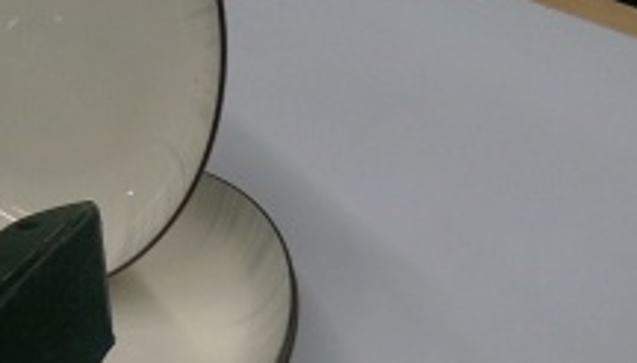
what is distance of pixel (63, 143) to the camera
Pixel (63, 143) sits about 25.0 centimetres away.
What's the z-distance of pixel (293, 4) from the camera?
Close to 51.9 centimetres.
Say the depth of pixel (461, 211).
Pixel (461, 211) sits about 30.6 centimetres away.
